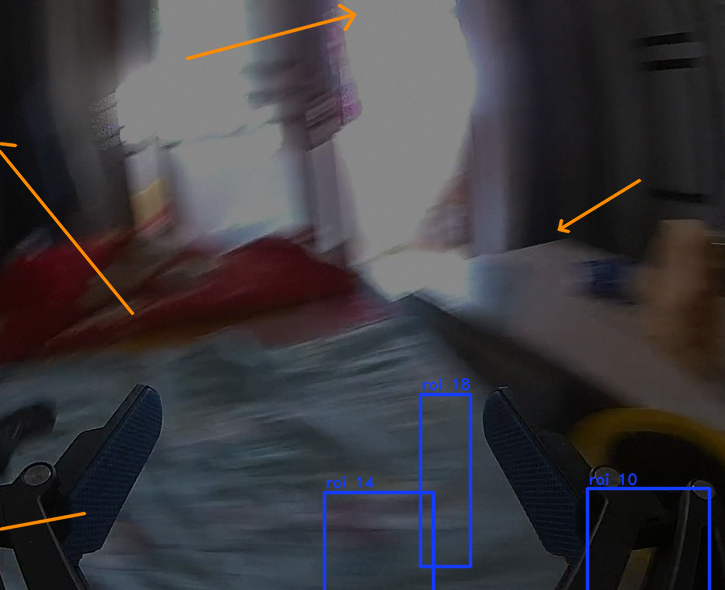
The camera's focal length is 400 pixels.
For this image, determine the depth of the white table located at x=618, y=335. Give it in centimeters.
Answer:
Looks like 72 centimetres.
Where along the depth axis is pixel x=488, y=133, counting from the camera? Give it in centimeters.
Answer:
176 centimetres, roughly.
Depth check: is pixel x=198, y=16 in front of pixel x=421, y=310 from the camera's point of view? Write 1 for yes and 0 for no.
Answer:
0
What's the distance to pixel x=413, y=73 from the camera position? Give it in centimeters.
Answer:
235 centimetres, roughly.
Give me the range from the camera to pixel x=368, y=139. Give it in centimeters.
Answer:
245 centimetres.
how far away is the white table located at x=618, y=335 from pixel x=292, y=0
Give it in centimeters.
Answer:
My estimate is 185 centimetres.
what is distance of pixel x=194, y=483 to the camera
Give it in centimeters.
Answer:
That's 28 centimetres.
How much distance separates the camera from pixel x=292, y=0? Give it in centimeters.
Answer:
That's 147 centimetres.
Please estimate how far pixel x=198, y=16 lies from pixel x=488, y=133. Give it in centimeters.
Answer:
I get 148 centimetres.
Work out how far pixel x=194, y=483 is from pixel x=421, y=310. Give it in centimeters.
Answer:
They're about 92 centimetres apart.
